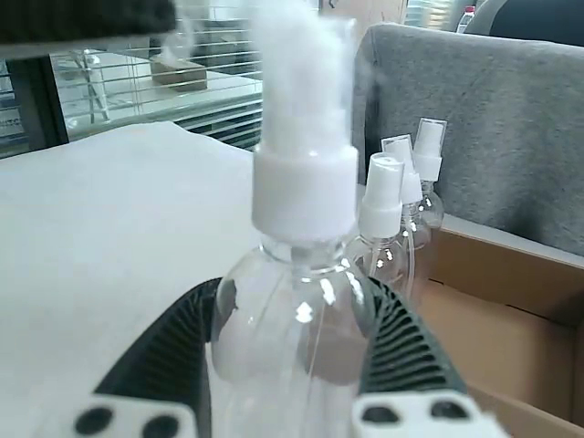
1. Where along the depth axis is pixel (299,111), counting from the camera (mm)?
around 86 millimetres
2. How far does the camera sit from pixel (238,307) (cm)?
around 10.7 centimetres
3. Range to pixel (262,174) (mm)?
around 94 millimetres
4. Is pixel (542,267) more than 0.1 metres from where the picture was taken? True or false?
true
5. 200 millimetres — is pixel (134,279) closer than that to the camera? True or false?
false
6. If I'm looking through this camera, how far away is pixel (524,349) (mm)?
around 327 millimetres
